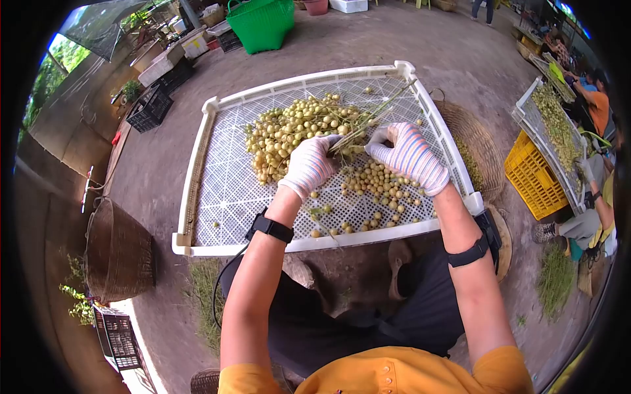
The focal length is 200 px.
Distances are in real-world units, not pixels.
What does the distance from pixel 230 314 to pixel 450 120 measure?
1.053m

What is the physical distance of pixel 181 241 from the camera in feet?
1.427

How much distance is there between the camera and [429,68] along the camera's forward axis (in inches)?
41.98

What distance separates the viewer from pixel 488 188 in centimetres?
64.8

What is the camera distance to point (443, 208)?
0.247m

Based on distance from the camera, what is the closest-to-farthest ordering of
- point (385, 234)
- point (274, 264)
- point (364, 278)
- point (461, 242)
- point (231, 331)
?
1. point (231, 331)
2. point (461, 242)
3. point (274, 264)
4. point (385, 234)
5. point (364, 278)

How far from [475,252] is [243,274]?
1.097ft

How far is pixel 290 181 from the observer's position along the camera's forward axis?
1.018 ft

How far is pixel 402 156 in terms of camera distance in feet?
0.826

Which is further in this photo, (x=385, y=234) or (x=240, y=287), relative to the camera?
(x=385, y=234)

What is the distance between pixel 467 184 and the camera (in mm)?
405

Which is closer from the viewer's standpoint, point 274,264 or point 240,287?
point 240,287

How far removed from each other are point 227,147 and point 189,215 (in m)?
0.248

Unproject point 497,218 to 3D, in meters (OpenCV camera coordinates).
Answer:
(0.624, 0.088, 0.504)

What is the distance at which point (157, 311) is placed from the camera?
2.202ft

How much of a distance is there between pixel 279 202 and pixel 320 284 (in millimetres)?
508

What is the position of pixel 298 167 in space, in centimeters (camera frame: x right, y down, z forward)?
(-3.4, -4.1, 31.2)

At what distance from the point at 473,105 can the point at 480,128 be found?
40.4 centimetres

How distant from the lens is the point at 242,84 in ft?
4.035

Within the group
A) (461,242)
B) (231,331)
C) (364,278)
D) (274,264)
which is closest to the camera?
(231,331)

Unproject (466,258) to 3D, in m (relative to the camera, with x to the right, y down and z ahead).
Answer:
(0.210, 0.093, 0.225)

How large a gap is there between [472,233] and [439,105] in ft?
2.429
